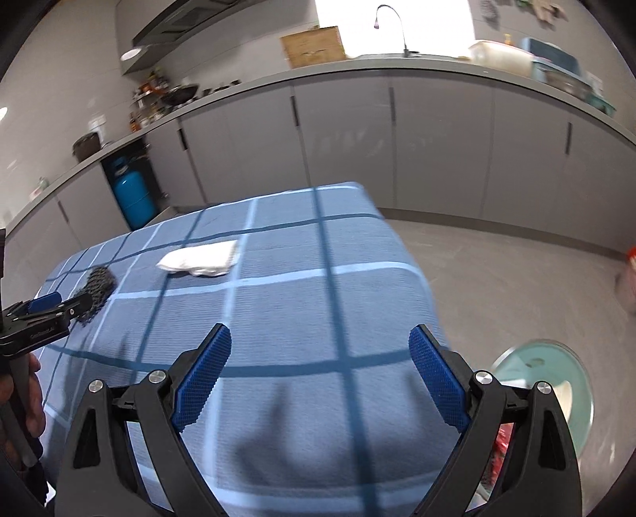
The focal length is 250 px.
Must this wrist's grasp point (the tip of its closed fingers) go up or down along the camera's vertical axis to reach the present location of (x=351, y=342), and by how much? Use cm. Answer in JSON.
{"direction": "down", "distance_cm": 2.8}

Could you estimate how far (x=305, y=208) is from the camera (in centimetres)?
36.7

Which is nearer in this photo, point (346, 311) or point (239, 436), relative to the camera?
point (239, 436)

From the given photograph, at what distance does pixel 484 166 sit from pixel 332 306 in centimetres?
102.8

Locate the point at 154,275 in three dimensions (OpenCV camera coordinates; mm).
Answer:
(-235, 20, 295)

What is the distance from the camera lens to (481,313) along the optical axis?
2.335ft

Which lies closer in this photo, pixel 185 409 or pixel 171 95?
pixel 185 409

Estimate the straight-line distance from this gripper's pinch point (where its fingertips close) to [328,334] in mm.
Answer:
73

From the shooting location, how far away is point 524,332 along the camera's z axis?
604 millimetres

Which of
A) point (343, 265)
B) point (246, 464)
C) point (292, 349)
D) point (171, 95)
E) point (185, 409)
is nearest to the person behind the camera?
point (185, 409)

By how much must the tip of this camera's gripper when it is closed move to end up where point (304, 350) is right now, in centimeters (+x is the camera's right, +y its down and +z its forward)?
(-1.3, 3.6, 5.9)

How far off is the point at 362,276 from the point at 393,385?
0.12m

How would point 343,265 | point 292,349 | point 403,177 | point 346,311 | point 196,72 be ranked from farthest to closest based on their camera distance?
point 196,72
point 403,177
point 343,265
point 346,311
point 292,349

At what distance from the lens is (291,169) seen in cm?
119.7

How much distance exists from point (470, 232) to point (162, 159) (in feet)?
6.73

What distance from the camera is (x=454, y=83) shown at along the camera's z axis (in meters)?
0.65

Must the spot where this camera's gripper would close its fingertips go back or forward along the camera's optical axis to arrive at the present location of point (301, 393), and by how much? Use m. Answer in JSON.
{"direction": "forward", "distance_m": 0.031}

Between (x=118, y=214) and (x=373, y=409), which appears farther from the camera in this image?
(x=118, y=214)

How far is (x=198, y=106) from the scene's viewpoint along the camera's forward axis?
1.08 metres

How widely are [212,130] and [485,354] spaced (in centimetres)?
164.7

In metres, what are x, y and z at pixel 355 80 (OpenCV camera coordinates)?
(0.151, -0.739, 0.795)

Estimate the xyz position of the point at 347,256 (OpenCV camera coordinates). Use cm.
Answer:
(3.2, -0.5, 26.9)

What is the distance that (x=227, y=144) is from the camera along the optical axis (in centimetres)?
121.3

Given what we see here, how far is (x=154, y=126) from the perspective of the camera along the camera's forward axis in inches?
49.47

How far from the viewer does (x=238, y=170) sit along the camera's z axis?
4.303 feet

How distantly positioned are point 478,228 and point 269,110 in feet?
3.85

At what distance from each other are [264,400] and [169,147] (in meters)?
1.80
